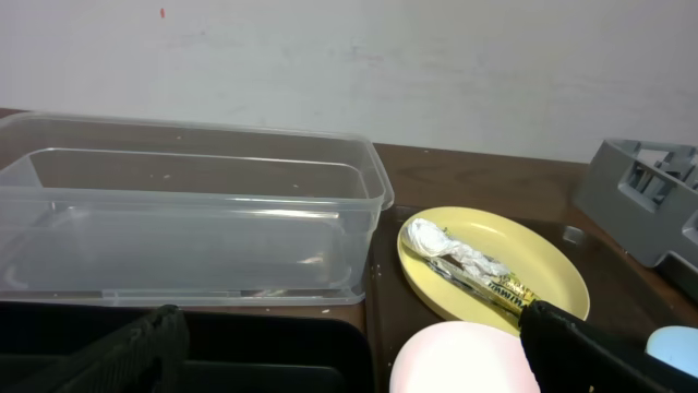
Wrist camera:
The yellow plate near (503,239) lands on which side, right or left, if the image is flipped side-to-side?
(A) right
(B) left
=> B
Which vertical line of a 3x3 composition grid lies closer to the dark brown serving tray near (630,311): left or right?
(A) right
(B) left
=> A
